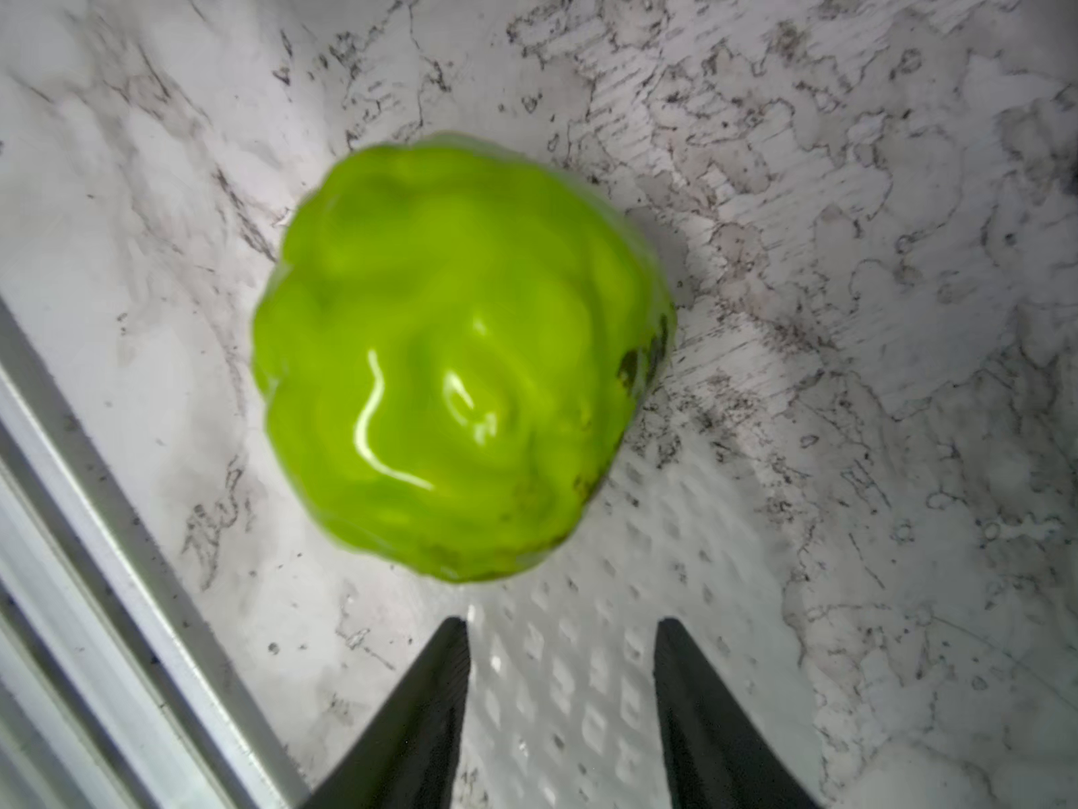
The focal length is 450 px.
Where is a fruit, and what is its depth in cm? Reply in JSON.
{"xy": [451, 349], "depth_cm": 6.6}
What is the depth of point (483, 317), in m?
0.066
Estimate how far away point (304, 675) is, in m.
0.143
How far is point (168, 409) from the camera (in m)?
0.131
